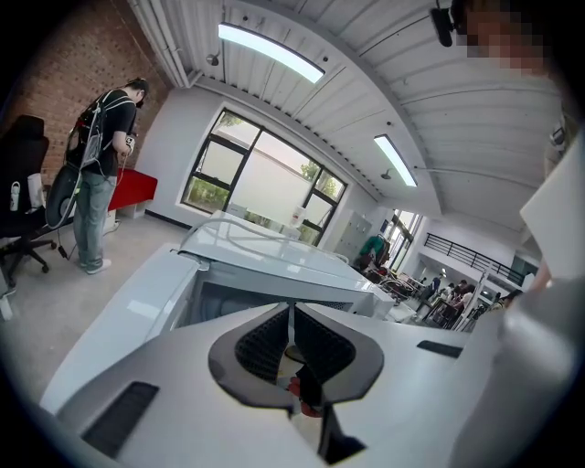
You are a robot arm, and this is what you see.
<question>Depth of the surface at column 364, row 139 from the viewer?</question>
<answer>Around 6.6 feet</answer>
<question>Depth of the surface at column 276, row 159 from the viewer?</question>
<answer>Around 9.4 feet</answer>
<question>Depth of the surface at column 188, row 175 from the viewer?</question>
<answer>Around 7.4 feet</answer>
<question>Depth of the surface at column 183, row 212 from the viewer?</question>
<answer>Around 7.6 feet</answer>
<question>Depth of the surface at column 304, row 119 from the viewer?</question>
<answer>Around 7.3 feet</answer>
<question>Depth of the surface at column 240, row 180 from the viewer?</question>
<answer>Around 9.1 feet</answer>
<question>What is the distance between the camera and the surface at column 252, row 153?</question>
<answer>Around 8.7 feet</answer>
